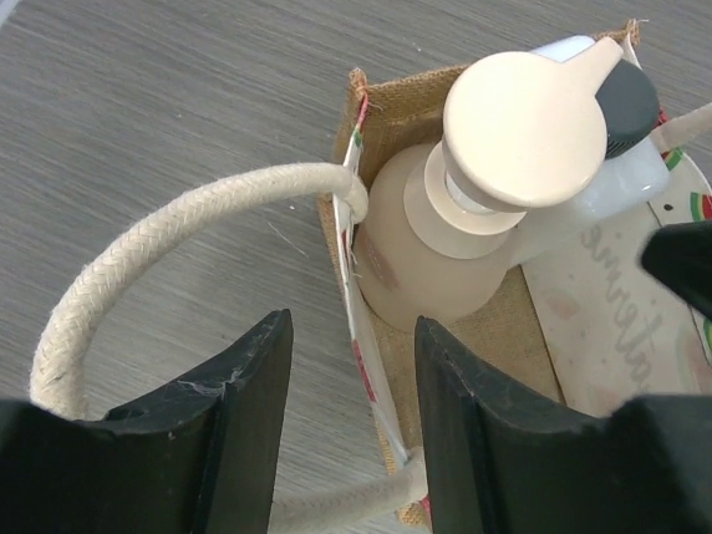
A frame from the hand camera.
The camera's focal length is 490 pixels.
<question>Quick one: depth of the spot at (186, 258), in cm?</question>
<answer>Approximately 32.4 centimeters.</answer>
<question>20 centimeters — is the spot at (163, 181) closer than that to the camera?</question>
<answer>no</answer>
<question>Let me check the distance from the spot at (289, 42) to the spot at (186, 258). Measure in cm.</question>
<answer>Just about 17.9 centimeters.</answer>
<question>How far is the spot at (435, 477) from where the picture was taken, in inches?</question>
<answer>4.3 inches.</answer>
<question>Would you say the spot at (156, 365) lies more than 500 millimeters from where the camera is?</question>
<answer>no</answer>
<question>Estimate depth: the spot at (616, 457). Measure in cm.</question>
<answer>4.1 centimeters.</answer>
